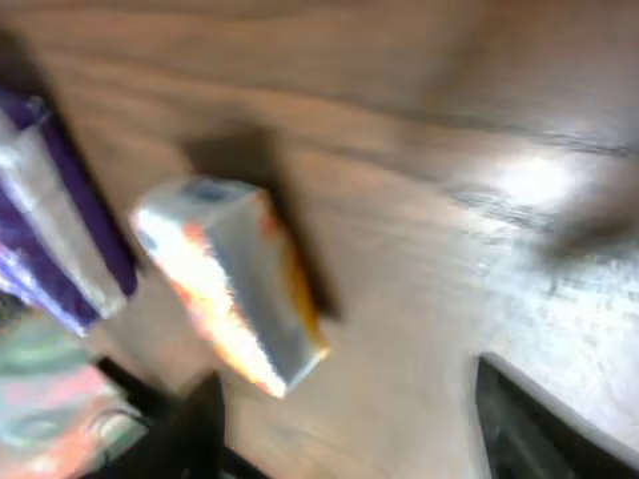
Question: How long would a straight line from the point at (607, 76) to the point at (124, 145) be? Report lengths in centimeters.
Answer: It comes to 18.3cm.

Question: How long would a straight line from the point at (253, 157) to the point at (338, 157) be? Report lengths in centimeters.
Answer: It comes to 3.6cm.

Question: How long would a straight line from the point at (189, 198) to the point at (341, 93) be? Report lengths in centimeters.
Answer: It comes to 6.5cm.

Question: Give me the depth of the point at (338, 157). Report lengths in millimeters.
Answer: About 117mm from the camera.

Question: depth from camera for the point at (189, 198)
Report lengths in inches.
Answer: The depth is 5.6in.

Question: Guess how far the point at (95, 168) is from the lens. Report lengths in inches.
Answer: Around 9.1in.

